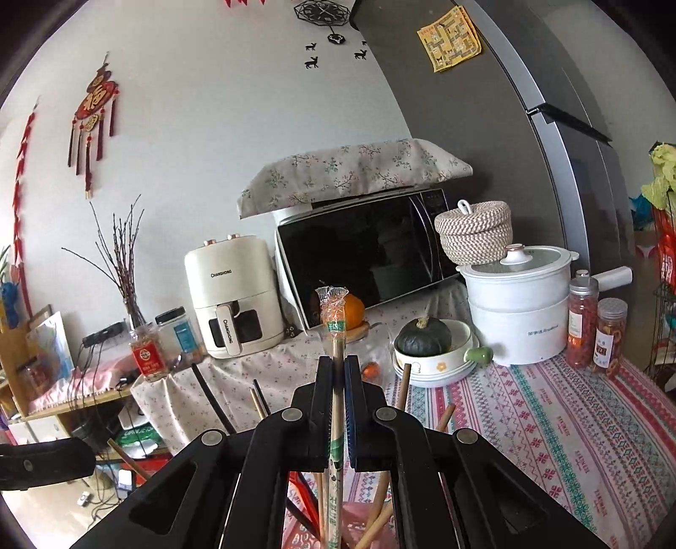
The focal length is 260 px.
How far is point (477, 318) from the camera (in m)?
0.44
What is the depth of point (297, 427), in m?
0.07
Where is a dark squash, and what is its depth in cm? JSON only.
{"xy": [426, 336], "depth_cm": 43.1}
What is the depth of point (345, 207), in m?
0.57
